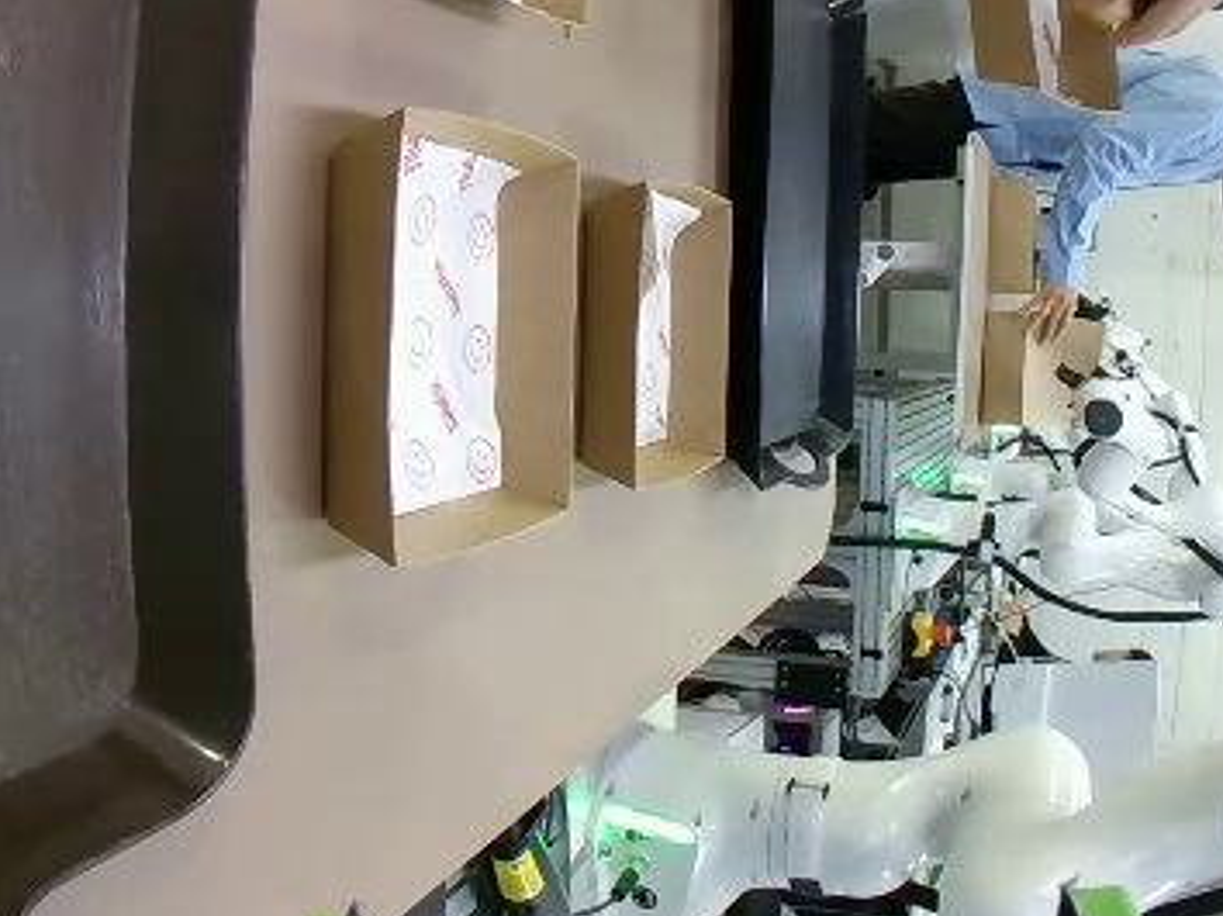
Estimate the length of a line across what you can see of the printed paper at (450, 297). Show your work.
Physical size ≈ 13.0 cm
Edge pixels: (439, 501), (459, 149)
Size in the image = sqrt((459 - 439)^2 + (501 - 149)^2) = 353 px
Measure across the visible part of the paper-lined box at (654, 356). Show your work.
Physical size ≈ 15.6 cm
Edge pixels: (651, 486), (659, 185)
Size in the image = sqrt((659 - 651)^2 + (486 - 185)^2) = 301 px
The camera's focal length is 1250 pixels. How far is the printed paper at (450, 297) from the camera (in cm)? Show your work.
Distance = focal length * physical size / size in the image = 1250 * 13.0 / 353 = 46.0 cm
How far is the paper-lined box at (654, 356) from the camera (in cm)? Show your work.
Distance = focal length * physical size / size in the image = 1250 * 15.6 / 301 = 64.8 cm
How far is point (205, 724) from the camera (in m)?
0.310
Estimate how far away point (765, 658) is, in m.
2.842
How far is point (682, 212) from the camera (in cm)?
66.5
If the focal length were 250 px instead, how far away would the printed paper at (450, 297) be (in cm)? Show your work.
Distance = focal length * physical size / size in the image = 250 * 13.0 / 353 = 9.2 cm
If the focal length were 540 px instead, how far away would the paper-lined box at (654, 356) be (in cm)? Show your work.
Distance = focal length * physical size / size in the image = 540 * 15.6 / 301 = 28.0 cm
